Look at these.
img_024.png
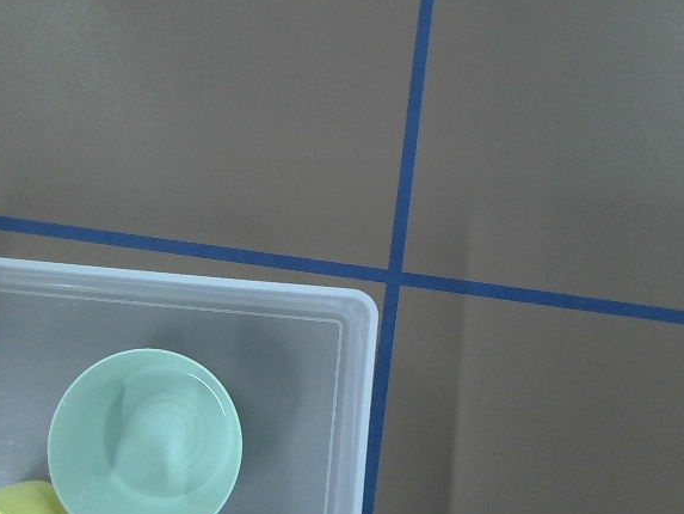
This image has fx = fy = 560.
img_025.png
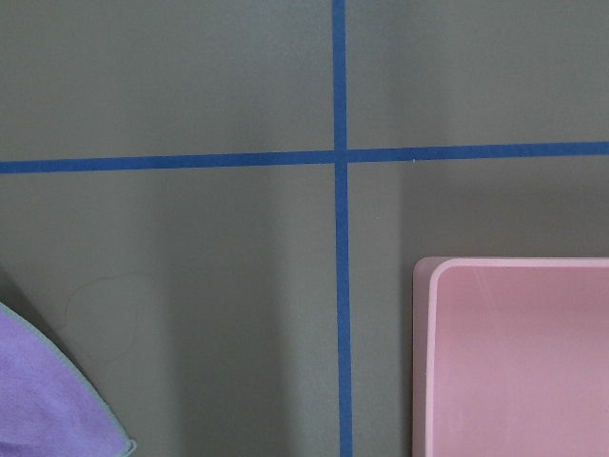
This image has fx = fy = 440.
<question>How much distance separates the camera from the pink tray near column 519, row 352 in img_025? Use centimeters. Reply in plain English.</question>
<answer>Relative to the camera, the pink tray near column 519, row 352 in img_025 sits at a depth of 34.0 centimetres.</answer>
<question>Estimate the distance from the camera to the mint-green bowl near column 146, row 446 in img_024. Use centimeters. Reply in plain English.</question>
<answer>The distance between the lens and the mint-green bowl near column 146, row 446 in img_024 is 37.7 centimetres.</answer>
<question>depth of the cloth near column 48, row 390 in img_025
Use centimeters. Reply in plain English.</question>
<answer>The distance from the camera to the cloth near column 48, row 390 in img_025 comes out to 35.0 centimetres.</answer>
